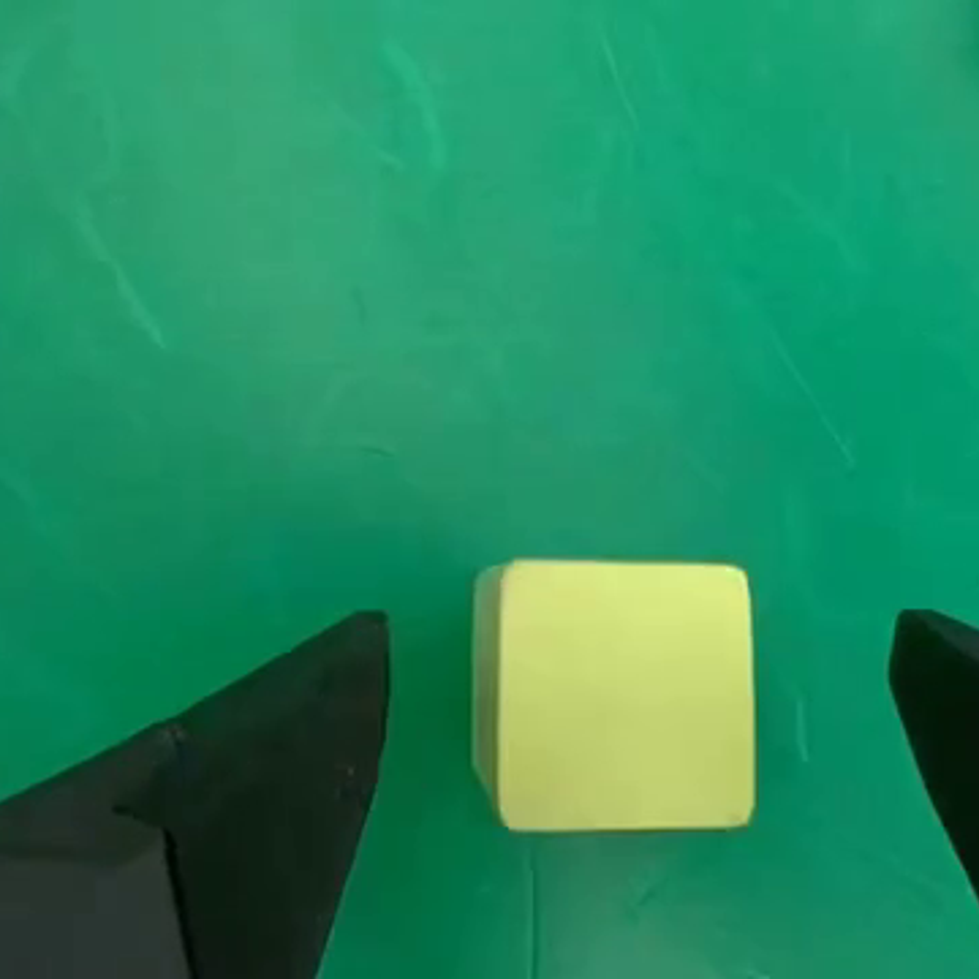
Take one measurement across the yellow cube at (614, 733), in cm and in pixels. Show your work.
Real span ~ 2.9 cm
Edges: (614, 561), (614, 830)
Apparent span = 830 - 561 = 269 px
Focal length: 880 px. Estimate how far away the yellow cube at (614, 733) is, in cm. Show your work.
Depth = focal length * real span / apparent span = 880 * 2.9 / 269 = 9.5 cm
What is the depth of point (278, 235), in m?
0.126
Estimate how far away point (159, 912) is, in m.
0.056
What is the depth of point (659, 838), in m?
0.125
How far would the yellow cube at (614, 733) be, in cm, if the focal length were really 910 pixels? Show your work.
Depth = focal length * real span / apparent span = 910 * 2.9 / 269 = 9.8 cm
